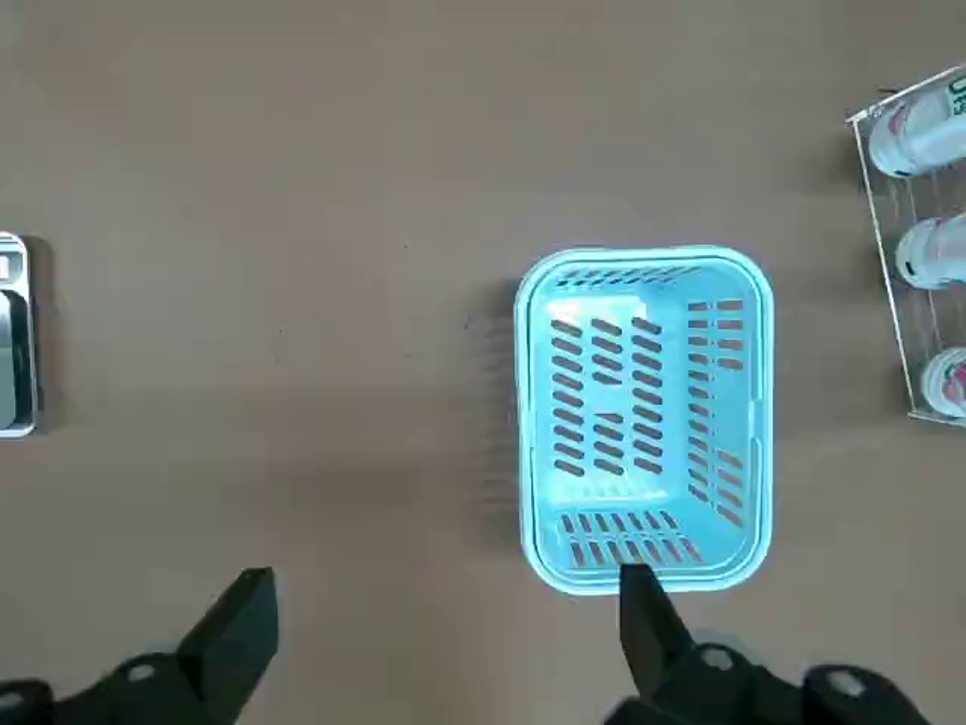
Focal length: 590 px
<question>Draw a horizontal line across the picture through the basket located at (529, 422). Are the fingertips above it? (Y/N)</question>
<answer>N.</answer>
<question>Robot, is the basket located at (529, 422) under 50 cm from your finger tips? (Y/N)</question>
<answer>Y.</answer>
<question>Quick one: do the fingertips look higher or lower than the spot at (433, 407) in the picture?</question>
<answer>Lower.</answer>
